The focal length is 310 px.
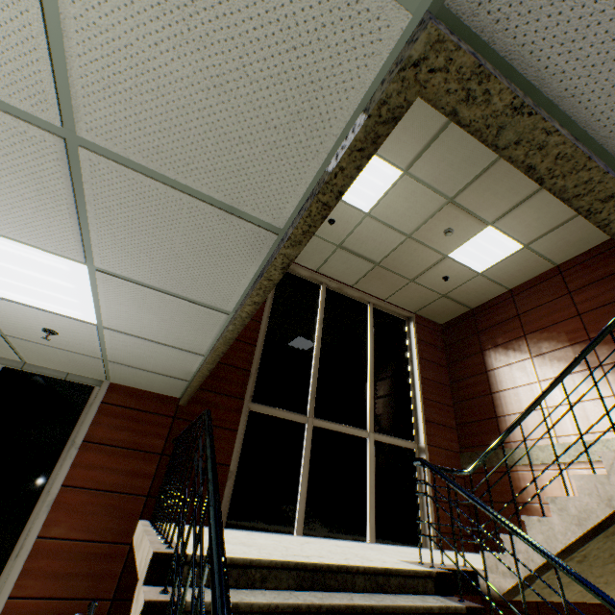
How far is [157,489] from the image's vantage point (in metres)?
4.09

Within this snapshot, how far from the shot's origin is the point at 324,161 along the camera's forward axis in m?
1.28

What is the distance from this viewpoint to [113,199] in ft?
5.12

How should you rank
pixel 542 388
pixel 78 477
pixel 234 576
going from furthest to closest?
pixel 542 388
pixel 78 477
pixel 234 576

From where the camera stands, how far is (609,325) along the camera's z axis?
3.02m

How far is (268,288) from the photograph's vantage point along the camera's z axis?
1.91m

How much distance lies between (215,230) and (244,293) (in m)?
0.60

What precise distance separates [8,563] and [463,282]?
8.48 m

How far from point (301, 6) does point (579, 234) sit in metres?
6.88

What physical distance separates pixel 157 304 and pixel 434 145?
4.45 metres

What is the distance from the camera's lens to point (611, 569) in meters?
3.18

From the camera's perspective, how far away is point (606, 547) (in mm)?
2877

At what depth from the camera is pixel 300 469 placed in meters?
5.24

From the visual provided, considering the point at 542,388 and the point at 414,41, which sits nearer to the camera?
the point at 414,41

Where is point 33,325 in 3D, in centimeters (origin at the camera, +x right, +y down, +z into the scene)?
(-267, 17, 300)

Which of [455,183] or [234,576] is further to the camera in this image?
[455,183]

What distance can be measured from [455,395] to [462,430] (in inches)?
31.8

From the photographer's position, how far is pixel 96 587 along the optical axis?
11.3 ft

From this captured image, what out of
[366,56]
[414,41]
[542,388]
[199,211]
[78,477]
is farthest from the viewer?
[542,388]

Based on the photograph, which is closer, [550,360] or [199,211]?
[199,211]

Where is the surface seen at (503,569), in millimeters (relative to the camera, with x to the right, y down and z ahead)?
(1951, 2613, 3068)

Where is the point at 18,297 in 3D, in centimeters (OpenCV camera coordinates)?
(-240, -8, 255)

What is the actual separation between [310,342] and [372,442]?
2308 millimetres
